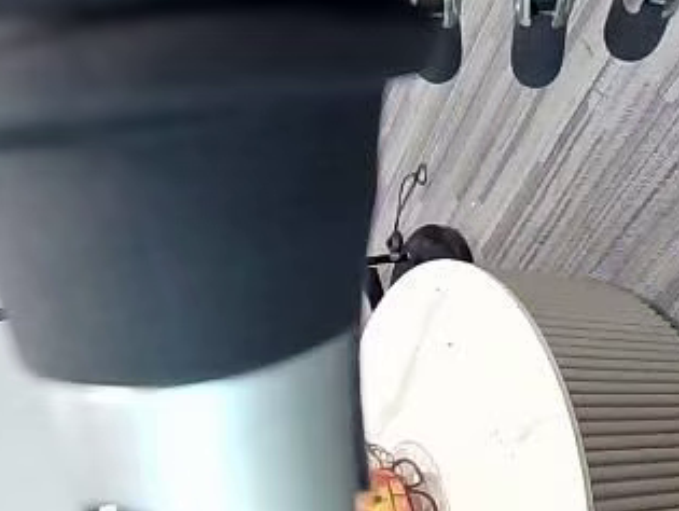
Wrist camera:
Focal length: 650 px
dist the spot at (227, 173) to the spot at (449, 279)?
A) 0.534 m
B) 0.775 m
B) 0.775 m

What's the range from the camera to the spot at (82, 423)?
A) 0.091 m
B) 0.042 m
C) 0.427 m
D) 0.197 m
A) 0.091 m

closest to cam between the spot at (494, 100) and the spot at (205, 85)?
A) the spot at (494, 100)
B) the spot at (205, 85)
B) the spot at (205, 85)

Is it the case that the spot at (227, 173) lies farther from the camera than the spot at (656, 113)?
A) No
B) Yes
A) No

